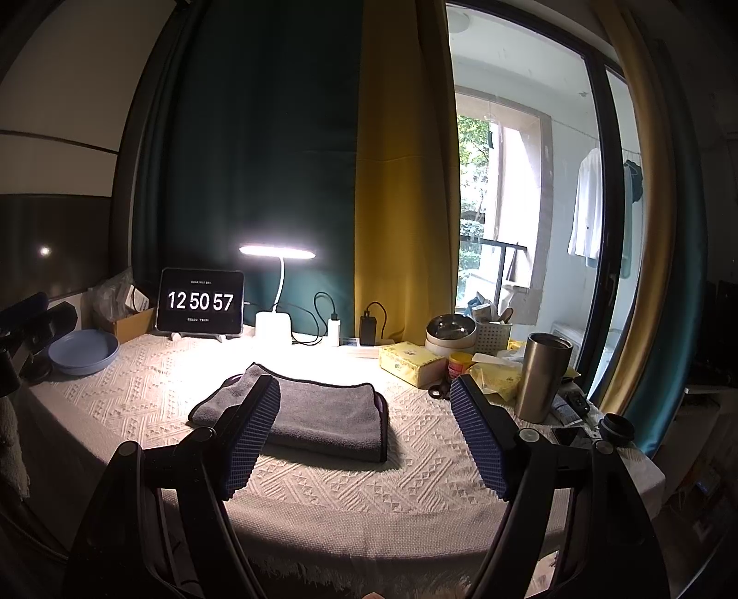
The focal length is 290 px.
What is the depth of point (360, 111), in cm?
62.3
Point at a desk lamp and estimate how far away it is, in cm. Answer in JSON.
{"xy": [272, 325], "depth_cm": 70.1}
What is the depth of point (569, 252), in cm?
166.7
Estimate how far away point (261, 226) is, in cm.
70.9
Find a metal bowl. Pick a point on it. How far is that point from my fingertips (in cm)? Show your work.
Where the fingertips would meet: at (367, 379), depth ≈ 12.9 cm
Metal bowl: at (447, 329), depth ≈ 67.2 cm
Forward = object depth - fingertip depth = 67.2 - 12.9 = 54.3 cm
Right of the fingertips ≈ 19.8 cm
Down from the fingertips ≈ 3.3 cm
Straight-line distance = √(forward² + right² + down²) = √(54.3² + 19.8² + 3.3²) = 57.9 cm
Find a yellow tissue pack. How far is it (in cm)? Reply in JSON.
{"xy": [411, 362], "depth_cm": 56.7}
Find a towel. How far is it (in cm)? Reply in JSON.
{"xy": [324, 419], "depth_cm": 41.7}
